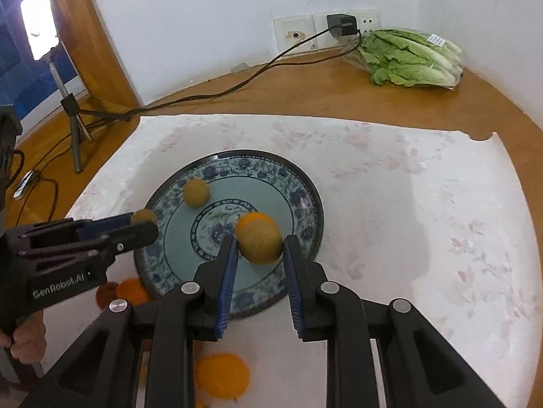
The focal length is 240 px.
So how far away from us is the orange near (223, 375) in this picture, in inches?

4.3 inches.

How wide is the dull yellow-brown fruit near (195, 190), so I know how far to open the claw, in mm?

29 millimetres.

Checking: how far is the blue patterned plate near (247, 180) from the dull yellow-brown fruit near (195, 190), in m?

0.054 metres.

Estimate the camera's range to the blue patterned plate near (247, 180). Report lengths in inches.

9.6 inches.

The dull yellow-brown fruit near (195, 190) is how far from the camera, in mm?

226 millimetres.

